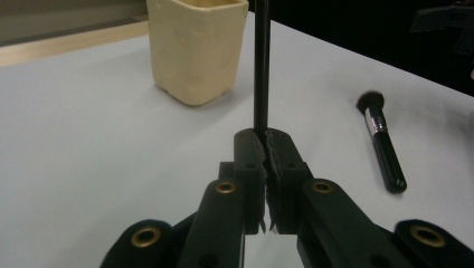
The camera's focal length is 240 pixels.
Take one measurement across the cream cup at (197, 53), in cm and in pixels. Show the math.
True size ≈ 9.6 cm
Opposite edges: (151, 53), (239, 53)
Size in pixels = 239 - 151 = 88 px
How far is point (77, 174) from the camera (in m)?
0.193
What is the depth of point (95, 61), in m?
0.317
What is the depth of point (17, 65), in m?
0.284
